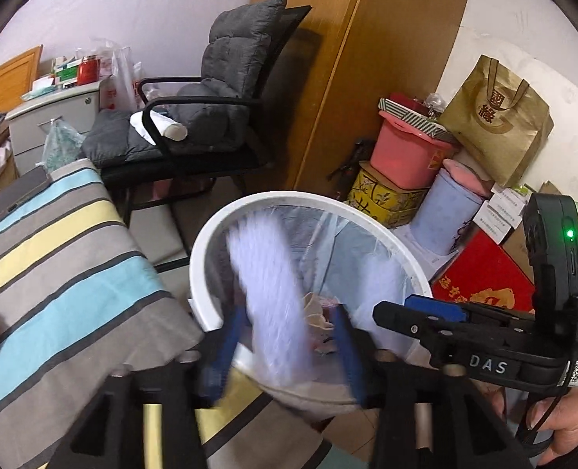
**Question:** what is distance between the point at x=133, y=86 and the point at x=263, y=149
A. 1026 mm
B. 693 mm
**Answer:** B

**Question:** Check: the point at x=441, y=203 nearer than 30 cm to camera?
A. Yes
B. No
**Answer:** B

